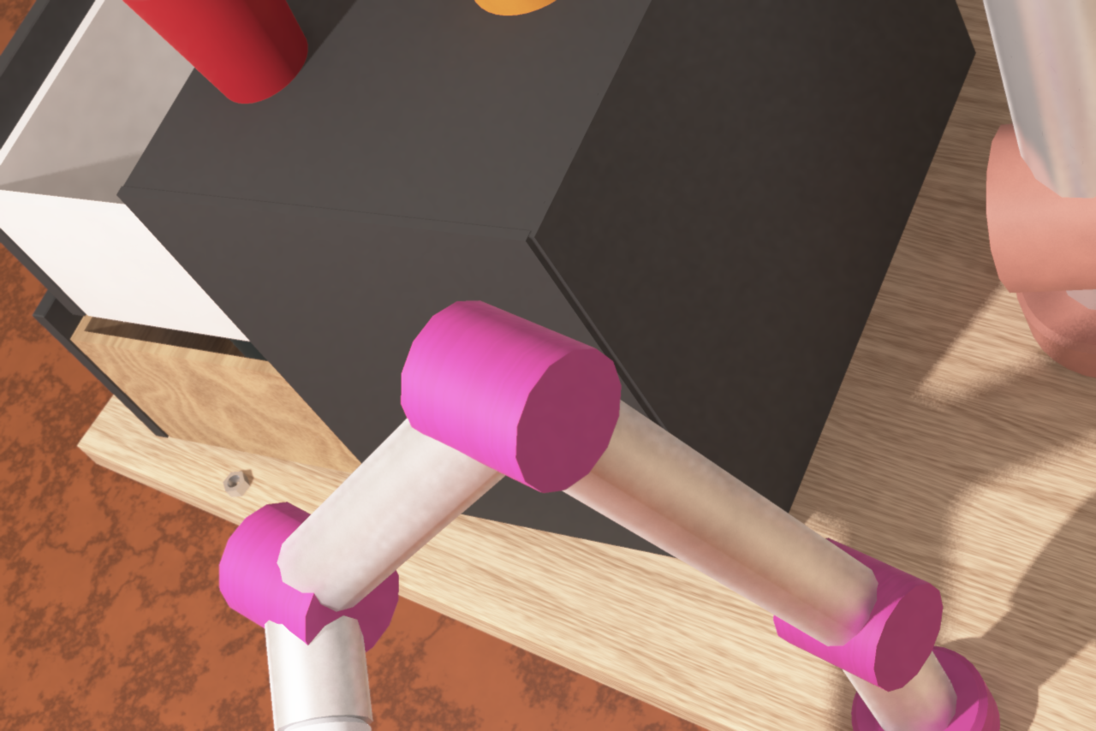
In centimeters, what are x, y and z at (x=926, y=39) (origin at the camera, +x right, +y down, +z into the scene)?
(24.8, -21.4, 138.1)

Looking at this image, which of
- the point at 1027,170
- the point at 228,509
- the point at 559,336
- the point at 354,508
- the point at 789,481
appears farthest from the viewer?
the point at 228,509

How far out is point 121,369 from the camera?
147.5cm

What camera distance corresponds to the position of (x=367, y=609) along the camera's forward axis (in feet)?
3.243

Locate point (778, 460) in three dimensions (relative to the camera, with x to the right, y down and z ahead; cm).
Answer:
(14.1, 5.8, 128.2)

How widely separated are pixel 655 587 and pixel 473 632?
1.081 meters

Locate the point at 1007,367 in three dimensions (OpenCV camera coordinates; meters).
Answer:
(0.283, 0.001, 1.296)

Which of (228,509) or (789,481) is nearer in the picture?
(789,481)

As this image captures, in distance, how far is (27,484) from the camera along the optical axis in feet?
9.232

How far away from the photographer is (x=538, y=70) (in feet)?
3.613

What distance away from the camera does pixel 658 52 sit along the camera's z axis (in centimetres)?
110.7

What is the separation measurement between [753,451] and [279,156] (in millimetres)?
332

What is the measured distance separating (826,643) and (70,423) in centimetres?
196.3

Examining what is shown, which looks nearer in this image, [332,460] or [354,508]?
[354,508]

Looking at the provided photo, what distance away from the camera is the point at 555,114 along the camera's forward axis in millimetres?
1077

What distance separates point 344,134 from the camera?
1.137 meters

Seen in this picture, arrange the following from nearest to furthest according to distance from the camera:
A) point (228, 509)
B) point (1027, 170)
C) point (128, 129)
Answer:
point (1027, 170), point (128, 129), point (228, 509)

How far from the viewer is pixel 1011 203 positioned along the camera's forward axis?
3.923 ft

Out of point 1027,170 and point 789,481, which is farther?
point 789,481

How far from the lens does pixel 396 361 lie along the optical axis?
1230 mm

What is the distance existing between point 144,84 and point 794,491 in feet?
1.683

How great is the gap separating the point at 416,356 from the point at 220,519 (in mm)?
1861

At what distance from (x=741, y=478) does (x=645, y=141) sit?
0.784 feet
